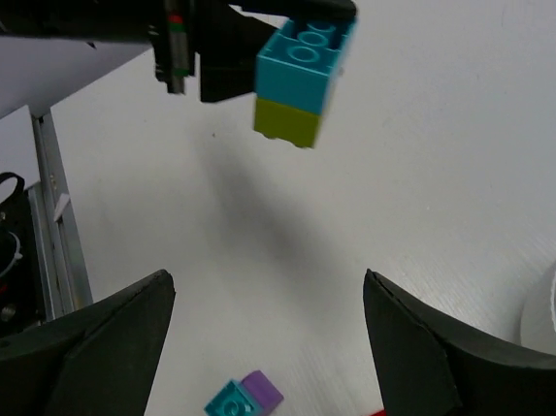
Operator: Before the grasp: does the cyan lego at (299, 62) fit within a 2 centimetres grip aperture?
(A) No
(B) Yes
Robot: (A)
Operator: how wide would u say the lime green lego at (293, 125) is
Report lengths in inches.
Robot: 0.6 inches
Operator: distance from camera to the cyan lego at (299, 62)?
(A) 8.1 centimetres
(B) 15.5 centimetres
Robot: (B)
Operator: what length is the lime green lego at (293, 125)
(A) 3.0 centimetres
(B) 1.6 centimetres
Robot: (A)
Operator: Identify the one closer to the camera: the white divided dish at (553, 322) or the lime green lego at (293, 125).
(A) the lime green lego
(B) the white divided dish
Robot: (A)
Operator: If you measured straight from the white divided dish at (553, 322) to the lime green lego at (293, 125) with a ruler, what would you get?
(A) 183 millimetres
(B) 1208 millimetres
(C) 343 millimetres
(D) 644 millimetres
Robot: (A)
